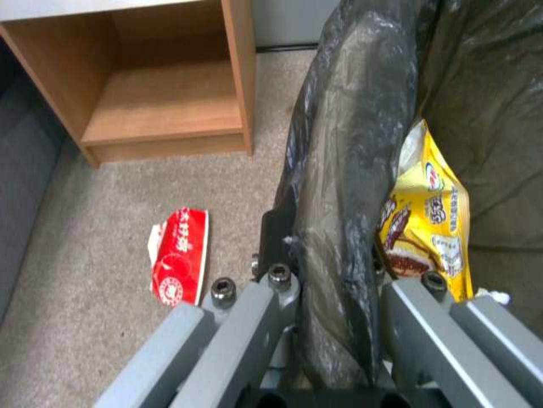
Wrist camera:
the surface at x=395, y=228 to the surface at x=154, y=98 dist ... 0.640 m
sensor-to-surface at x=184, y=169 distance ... 0.677 m
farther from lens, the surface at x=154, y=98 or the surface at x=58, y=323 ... the surface at x=154, y=98
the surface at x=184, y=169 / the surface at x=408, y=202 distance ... 0.551 m
